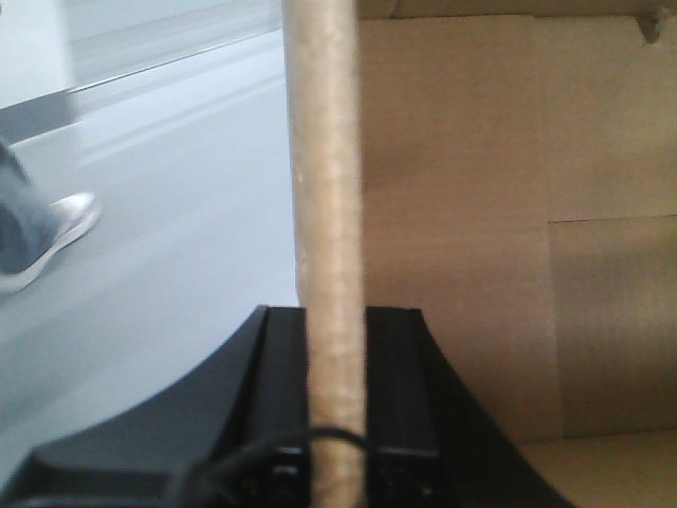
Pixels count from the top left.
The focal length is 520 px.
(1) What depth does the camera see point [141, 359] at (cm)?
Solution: 113.9 cm
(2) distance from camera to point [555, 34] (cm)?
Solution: 32.5 cm
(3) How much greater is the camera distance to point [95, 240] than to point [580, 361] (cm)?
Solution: 102.0 cm
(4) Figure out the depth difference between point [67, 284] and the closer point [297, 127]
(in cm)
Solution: 114.1 cm
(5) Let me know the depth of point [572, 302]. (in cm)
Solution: 31.9 cm
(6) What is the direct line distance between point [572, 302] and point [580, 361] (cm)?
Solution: 3.6 cm
